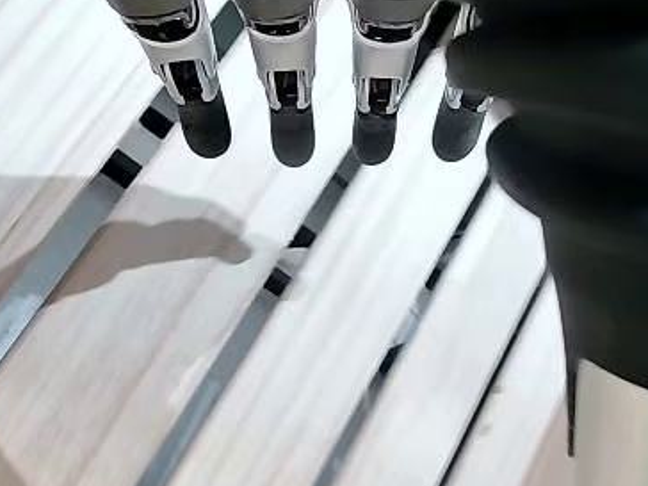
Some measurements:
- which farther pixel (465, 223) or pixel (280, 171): Pixel (465, 223).
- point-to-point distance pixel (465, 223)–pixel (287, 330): 4 inches.
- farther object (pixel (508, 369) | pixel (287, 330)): Pixel (508, 369).
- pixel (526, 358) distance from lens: 12 inches.
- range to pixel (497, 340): 11 inches.
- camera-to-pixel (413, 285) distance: 10 inches.
